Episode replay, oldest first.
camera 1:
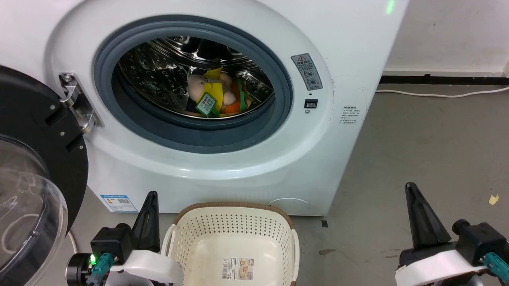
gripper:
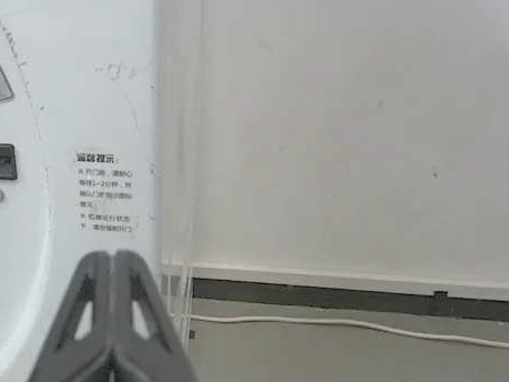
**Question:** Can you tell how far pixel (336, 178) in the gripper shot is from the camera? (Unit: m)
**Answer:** approximately 0.862 metres

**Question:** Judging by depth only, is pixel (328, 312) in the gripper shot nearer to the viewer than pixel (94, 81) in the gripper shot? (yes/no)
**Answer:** no

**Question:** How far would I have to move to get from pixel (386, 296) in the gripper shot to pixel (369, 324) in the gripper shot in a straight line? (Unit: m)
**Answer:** approximately 0.049 metres

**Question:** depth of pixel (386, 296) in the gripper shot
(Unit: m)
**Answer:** approximately 0.903 metres

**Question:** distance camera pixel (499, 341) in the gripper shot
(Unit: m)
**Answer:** approximately 0.902 metres

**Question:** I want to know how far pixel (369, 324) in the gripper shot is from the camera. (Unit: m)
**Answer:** approximately 0.894 metres

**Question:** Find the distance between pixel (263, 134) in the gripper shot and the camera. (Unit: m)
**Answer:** approximately 0.843 metres

